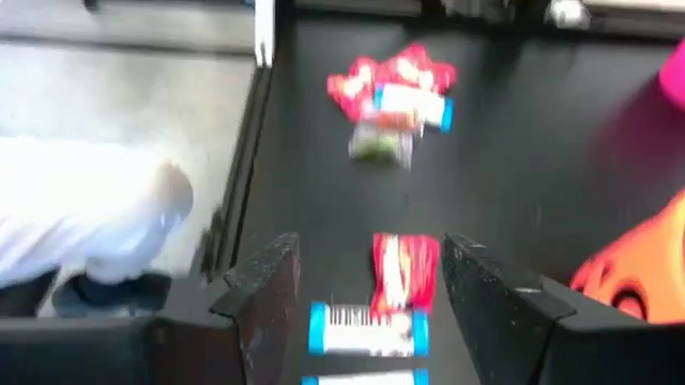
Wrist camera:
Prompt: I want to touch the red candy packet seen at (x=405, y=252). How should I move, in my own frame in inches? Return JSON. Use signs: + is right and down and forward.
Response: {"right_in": 1.7, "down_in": 3.9, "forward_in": 6.6}

